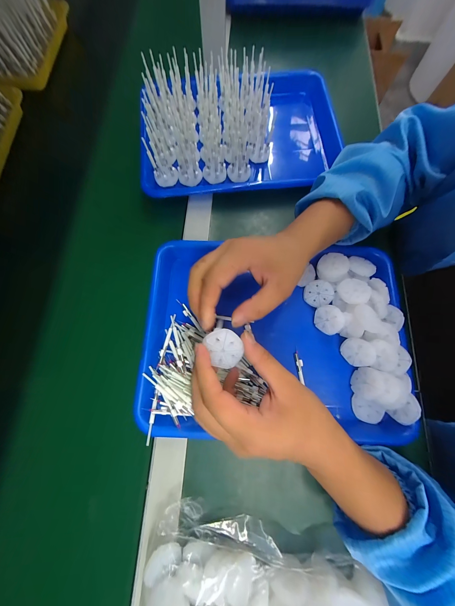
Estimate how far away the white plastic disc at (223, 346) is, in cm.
20.0
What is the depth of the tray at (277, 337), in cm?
28.5
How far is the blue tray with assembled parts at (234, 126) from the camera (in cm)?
36.2
